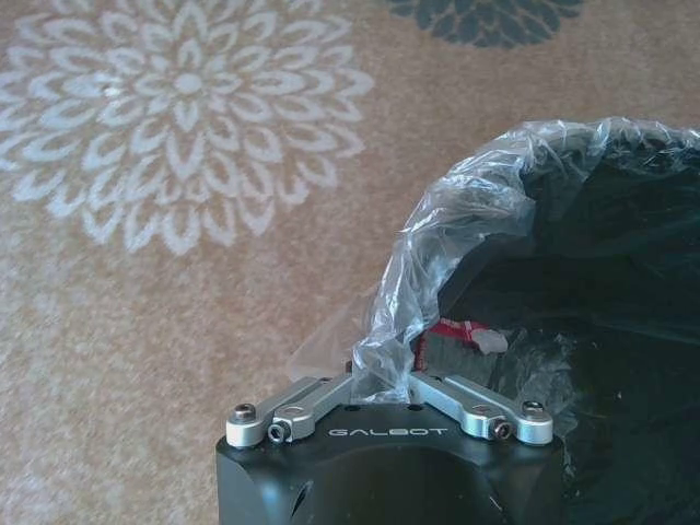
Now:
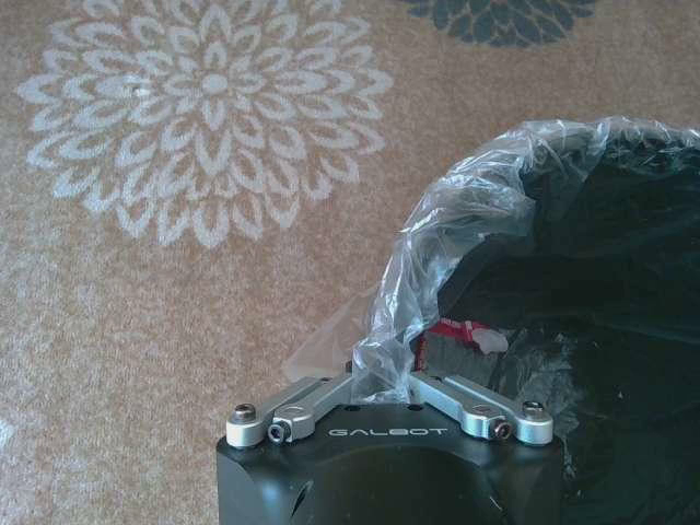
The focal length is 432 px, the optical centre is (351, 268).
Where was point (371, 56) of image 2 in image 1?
[351, 56]
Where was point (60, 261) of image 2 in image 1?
[21, 268]
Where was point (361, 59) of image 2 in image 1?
[341, 59]
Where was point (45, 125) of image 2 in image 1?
[8, 125]
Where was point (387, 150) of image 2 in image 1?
[367, 153]
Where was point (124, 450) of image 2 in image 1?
[83, 468]
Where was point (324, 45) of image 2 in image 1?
[303, 44]
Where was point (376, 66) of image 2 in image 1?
[357, 66]
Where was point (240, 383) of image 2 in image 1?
[208, 396]
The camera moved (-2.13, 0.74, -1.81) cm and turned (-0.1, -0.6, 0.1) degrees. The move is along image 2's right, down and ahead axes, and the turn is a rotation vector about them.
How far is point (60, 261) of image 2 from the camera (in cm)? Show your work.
In image 1: (21, 268)
Lens distortion: small
Corrected for the turn = (21, 268) rotated by (0.1, 0.6, -0.1) degrees = (28, 268)
Shift in x = 28 − 60 = -32 px
Pixels from centre = 28 − 351 = -323 px
Depth = (focal length × move right − pixels from centre × move ahead) / shift = (432 × (-2.13) − (-323) × (-1.81)) / (-32) = (-920.16 − 584.63) / (-32) = -1504.79 / (-32) = 47.0 cm
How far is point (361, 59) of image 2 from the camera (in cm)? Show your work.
In image 1: (341, 59)
Lens distortion: small
Corrected for the turn = (341, 59) rotated by (0.1, 0.6, -0.1) degrees = (345, 58)
Shift in x = 345 − 361 = -16 px
Pixels from centre = 345 − 351 = -6 px
Depth = (focal length × move right − pixels from centre × move ahead) / shift = (432 × (-2.13) − (-6) × (-1.81)) / (-16) = (-920.16 − 10.86) / (-16) = -931.02 / (-16) = 58.2 cm
